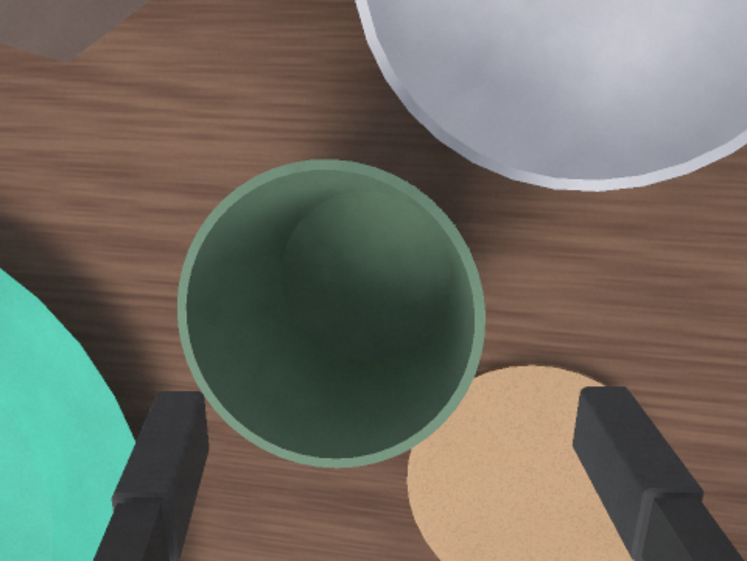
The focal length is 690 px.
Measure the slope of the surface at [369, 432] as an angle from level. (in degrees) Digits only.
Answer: 87
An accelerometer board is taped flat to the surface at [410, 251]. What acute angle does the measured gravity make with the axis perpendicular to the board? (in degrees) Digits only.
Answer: 0
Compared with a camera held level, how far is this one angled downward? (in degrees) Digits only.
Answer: 79
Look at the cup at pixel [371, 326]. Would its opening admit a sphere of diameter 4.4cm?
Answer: Yes
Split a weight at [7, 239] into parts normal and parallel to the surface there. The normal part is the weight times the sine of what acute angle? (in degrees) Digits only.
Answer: 90
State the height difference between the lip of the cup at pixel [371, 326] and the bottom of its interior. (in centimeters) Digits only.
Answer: 6.9
